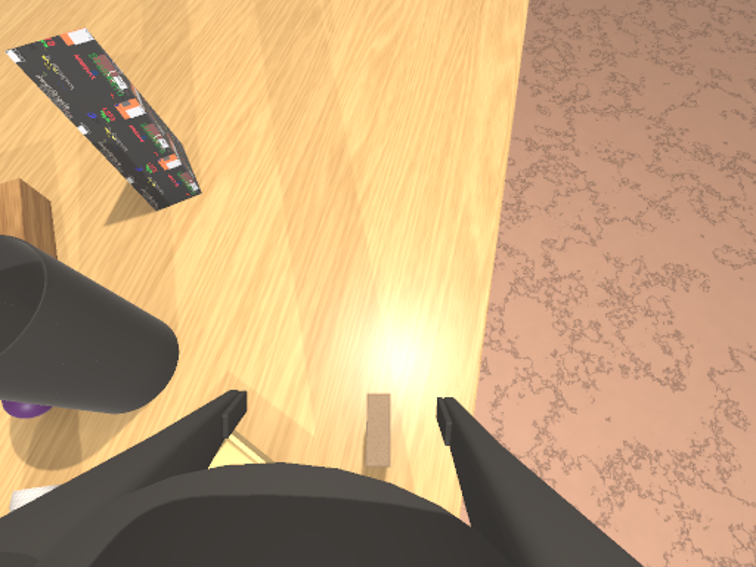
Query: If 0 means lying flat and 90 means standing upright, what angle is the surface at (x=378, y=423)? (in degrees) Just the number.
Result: 0
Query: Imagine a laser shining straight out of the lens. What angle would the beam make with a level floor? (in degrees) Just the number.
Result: 66
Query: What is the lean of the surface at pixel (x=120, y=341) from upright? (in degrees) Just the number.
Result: 0
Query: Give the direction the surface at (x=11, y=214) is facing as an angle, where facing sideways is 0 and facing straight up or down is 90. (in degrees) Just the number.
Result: 90
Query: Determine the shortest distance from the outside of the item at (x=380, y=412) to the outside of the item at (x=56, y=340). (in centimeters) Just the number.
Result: 19.9
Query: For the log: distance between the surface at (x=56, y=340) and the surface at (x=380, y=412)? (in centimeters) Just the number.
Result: 21.4
